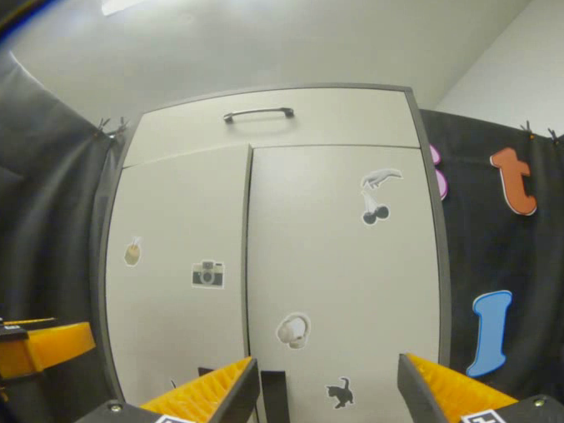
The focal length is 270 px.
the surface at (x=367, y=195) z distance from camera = 348 mm
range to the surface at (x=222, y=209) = 352 mm
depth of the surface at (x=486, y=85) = 1087 mm
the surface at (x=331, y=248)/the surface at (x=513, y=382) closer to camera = the surface at (x=331, y=248)
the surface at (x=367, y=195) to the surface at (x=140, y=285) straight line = 348 mm
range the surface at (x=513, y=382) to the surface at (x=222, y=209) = 989 mm
